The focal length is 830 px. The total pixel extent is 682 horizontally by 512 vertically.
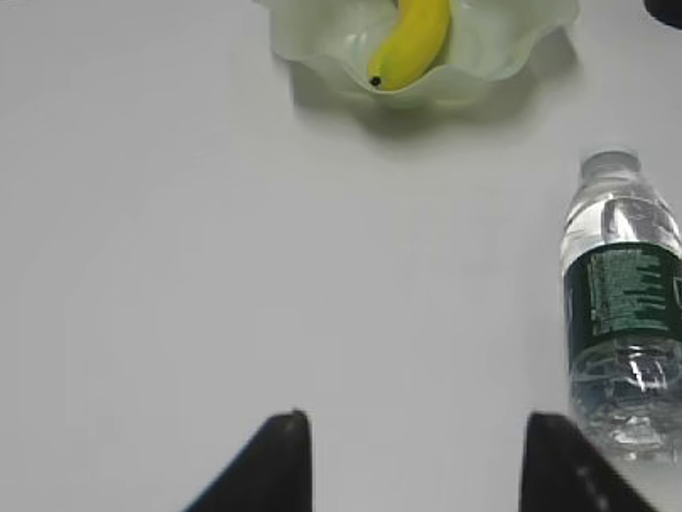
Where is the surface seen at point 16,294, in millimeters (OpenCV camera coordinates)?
(-180, 22, 479)

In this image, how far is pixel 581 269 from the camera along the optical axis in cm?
38.4

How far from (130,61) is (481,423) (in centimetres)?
38.2

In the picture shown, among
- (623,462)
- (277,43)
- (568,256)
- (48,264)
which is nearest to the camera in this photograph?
(623,462)

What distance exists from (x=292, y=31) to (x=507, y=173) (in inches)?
7.21

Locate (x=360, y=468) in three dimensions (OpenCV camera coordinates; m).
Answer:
(0.009, 0.098, 0.384)

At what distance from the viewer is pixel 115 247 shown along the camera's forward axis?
494 mm

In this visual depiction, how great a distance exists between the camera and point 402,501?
0.371 metres

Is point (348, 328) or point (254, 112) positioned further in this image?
point (254, 112)

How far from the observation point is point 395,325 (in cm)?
43.4

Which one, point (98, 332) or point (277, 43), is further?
point (277, 43)

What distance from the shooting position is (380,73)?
1.618 ft

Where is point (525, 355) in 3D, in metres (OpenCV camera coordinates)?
(0.093, 0.050, 0.412)

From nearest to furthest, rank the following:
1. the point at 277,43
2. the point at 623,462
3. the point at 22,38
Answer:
1. the point at 623,462
2. the point at 277,43
3. the point at 22,38

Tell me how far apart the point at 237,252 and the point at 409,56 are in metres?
0.163

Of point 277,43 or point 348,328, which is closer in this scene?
point 348,328

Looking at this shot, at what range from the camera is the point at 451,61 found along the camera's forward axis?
0.571m

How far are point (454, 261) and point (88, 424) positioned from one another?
0.206m

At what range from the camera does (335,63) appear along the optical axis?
509 mm

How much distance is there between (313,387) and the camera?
41.5cm

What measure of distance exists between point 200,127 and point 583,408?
319mm

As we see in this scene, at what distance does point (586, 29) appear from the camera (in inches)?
22.90

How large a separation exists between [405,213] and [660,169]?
0.154m
